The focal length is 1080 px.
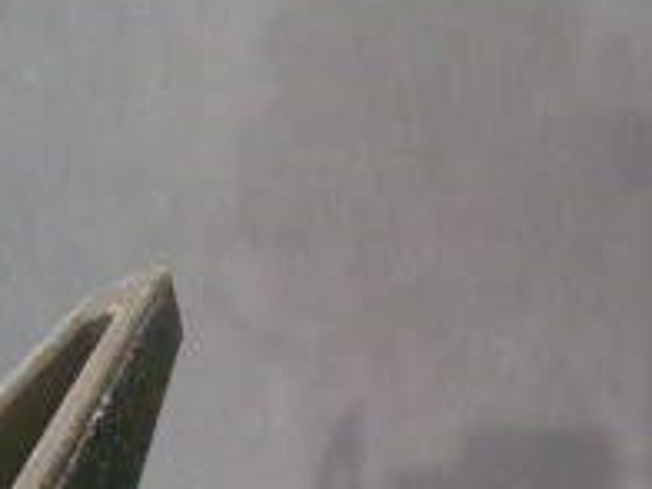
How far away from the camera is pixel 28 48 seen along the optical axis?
317 mm

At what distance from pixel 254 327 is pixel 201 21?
85mm

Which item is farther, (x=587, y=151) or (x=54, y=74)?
(x=54, y=74)

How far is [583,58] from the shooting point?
29.2cm

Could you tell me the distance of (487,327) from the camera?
28.7cm

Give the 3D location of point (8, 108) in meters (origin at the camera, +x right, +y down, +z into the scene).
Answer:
(-0.084, -0.036, 0.315)

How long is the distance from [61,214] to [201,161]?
4.1cm

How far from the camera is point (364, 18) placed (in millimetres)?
303

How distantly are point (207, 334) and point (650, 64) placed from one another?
140 mm

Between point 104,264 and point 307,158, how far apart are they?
62mm

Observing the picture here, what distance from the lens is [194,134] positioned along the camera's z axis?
307 mm

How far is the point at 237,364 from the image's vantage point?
0.973 ft

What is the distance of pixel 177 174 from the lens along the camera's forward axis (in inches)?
12.04

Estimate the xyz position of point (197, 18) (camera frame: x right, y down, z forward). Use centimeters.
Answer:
(-3.3, -6.1, 31.1)

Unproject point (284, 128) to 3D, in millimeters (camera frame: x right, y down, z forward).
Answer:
(-10, -31, 303)

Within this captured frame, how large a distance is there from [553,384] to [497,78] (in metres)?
0.085

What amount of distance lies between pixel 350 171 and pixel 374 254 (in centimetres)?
2.4

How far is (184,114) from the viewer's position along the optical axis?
308mm

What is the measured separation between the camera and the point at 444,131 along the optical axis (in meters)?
0.296
